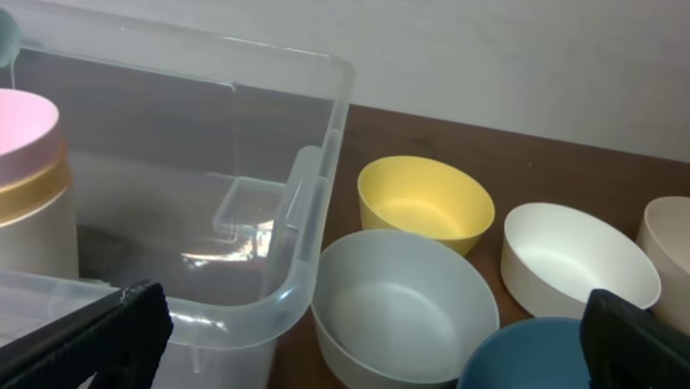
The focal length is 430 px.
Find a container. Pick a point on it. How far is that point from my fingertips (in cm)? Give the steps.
Where the fingertips would meet: at (367, 322), depth ≈ 9.5 cm
Container: at (569, 255), depth ≈ 38.3 cm
Forward = object depth - fingertip depth = 38.3 - 9.5 = 28.8 cm
Right of the fingertips ≈ 17.9 cm
Down from the fingertips ≈ 4.8 cm
Straight-line distance = √(forward² + right² + down²) = √(28.8² + 17.9² + 4.8²) = 34.2 cm
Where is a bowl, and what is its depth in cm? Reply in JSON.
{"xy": [406, 317], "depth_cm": 30.3}
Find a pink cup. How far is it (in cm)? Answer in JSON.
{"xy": [3, 128], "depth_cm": 21.8}
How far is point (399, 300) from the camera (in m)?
0.314
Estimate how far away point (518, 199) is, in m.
0.464
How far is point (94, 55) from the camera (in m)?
0.343
